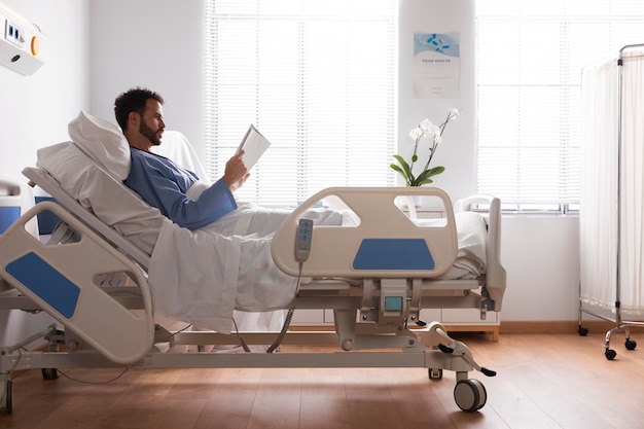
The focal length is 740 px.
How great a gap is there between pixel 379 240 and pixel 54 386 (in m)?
1.50

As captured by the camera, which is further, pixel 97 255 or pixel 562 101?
pixel 562 101

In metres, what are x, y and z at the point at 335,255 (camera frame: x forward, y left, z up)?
(2.40, -0.04, -0.13)

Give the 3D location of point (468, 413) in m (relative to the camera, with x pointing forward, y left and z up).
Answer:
(2.55, -0.50, -0.68)

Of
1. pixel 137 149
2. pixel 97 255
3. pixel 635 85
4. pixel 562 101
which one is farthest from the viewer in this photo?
pixel 562 101

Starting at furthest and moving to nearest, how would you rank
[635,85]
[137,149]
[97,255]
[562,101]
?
[562,101]
[635,85]
[137,149]
[97,255]

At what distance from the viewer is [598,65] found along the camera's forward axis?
4.06 meters

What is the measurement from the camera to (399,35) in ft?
14.6

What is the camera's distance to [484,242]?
2533 millimetres

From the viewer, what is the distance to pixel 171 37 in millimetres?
4402

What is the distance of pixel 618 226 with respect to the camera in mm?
3867

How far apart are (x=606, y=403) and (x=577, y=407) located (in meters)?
0.15

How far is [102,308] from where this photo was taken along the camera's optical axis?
7.80 feet

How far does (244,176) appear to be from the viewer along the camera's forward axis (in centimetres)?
291

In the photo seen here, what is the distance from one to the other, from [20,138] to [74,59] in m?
0.88

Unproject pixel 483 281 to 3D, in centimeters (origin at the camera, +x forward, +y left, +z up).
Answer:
(254, -55, -23)

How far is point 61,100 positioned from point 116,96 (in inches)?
20.0

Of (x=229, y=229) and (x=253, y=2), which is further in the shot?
(x=253, y=2)

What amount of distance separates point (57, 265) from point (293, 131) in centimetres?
236

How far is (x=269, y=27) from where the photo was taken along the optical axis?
4.53 metres

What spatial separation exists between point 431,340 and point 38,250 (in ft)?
4.82

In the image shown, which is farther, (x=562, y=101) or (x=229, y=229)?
(x=562, y=101)

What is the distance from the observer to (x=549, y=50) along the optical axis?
4.59 metres
